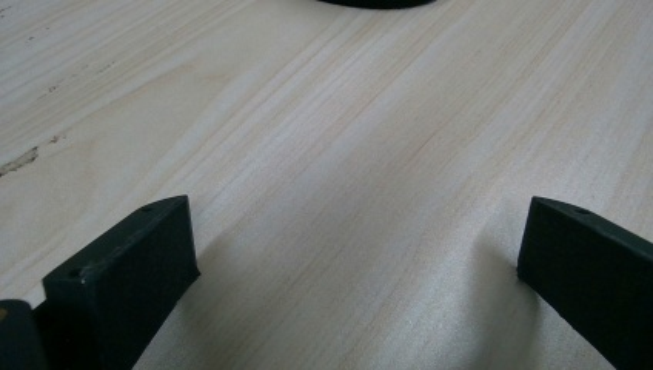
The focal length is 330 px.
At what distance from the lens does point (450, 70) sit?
0.433ft

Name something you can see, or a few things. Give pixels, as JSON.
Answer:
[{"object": "cloth", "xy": [378, 3]}]

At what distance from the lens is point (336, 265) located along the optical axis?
97 mm

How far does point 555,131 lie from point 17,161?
188 millimetres

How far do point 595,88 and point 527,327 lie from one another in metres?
0.10

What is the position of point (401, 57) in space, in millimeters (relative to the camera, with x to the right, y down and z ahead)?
(31, -51, 135)

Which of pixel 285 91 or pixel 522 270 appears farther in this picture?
pixel 285 91

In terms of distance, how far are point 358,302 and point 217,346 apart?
0.04 m

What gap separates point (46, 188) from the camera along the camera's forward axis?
0.11 meters

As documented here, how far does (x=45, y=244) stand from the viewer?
3.94 inches

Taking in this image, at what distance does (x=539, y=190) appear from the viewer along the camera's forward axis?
4.25 inches

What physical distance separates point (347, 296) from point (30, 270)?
0.09 m

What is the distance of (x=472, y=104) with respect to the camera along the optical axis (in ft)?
0.41

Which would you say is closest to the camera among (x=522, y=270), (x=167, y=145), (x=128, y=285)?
(x=128, y=285)

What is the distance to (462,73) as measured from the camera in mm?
131

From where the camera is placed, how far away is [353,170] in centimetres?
11.2

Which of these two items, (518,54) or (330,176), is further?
(518,54)

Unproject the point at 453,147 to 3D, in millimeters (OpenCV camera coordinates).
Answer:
(45, -13, 116)
